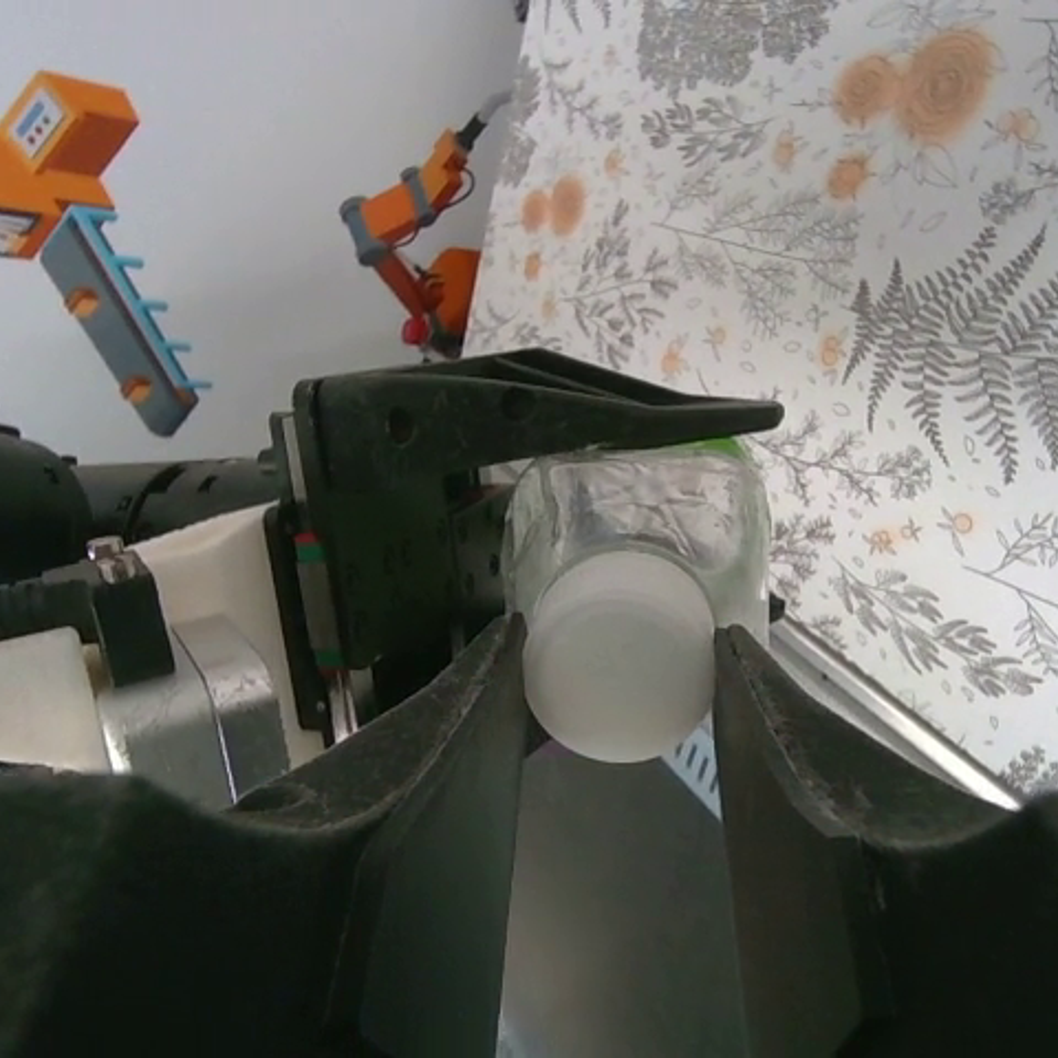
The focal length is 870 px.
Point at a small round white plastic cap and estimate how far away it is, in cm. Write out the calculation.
Location: (618, 655)
Edges: (619, 552), (619, 761)
Size in pixels = 761 - 552 = 209 px
Physical size ≈ 3.5 cm
Distance from the camera = focal length × physical size / size in pixels = 870 × 3.5 / 209 = 14.6 cm
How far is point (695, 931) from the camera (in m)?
0.521
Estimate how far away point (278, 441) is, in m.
0.177
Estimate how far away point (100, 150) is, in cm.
56.3
